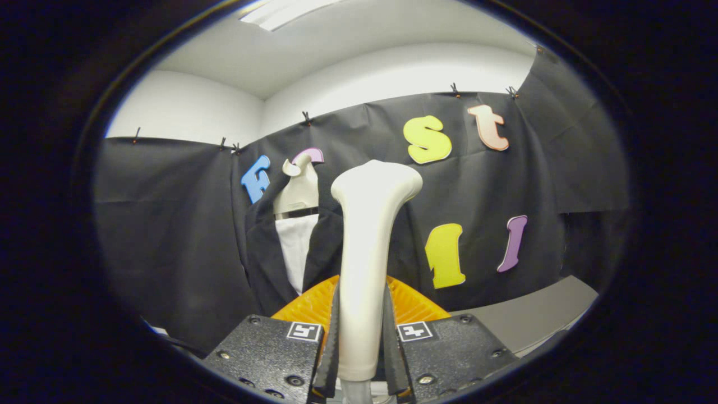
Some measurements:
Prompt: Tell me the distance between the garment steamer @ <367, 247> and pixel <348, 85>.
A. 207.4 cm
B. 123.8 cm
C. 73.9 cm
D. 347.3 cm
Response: B

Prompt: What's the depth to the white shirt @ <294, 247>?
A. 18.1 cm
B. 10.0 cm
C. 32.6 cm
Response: C

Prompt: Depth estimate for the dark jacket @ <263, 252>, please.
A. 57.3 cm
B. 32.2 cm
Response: B

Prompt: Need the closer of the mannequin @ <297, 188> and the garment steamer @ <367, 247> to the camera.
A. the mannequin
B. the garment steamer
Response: B

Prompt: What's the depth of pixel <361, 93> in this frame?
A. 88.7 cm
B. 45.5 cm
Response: A

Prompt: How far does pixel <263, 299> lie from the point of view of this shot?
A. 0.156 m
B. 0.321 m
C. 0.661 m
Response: B

